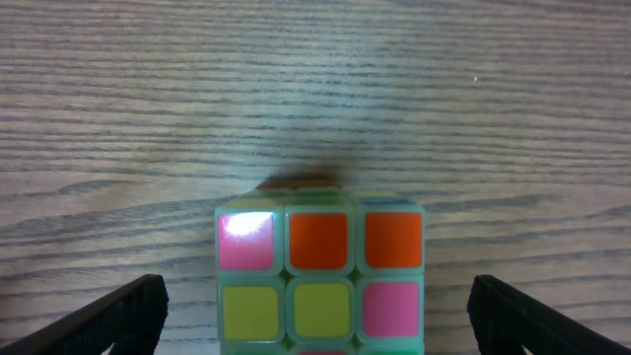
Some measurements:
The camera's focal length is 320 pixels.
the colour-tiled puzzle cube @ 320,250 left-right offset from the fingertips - Right 0.2 centimeters
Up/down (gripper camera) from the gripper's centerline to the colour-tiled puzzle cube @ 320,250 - Up
